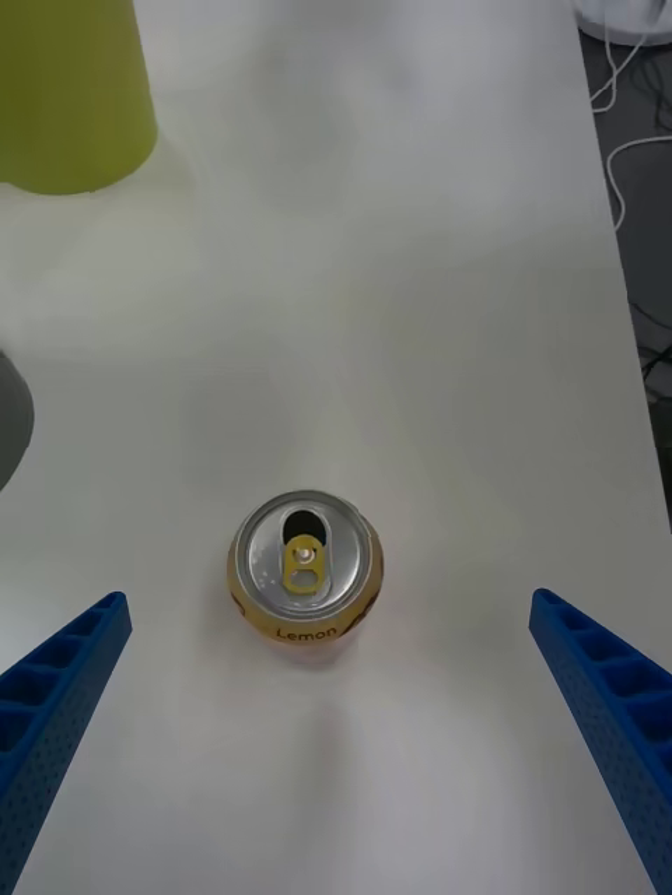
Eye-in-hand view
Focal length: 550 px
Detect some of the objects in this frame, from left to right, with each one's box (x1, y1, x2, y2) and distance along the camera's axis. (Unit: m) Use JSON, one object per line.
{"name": "green cylindrical container", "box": [0, 0, 157, 194], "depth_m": 0.446}
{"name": "white cable", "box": [591, 22, 648, 115], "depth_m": 1.887}

